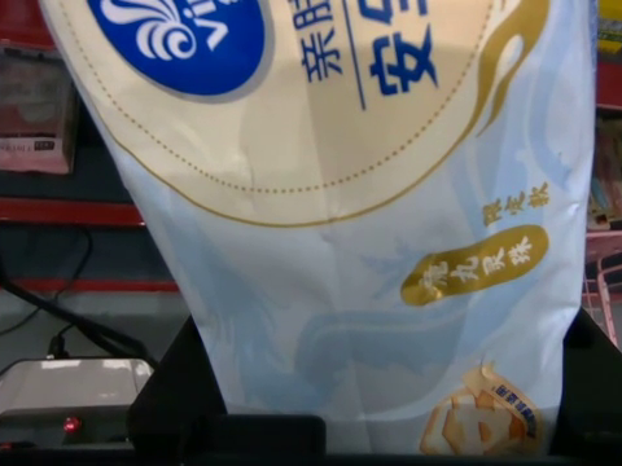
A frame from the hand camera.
Point (125,256) has a depth from the camera of 106.9 centimetres.
Point (86,280) has a depth from the camera of 106.2 centimetres.
Point (169,290) has a depth from the camera of 108.0 centimetres.
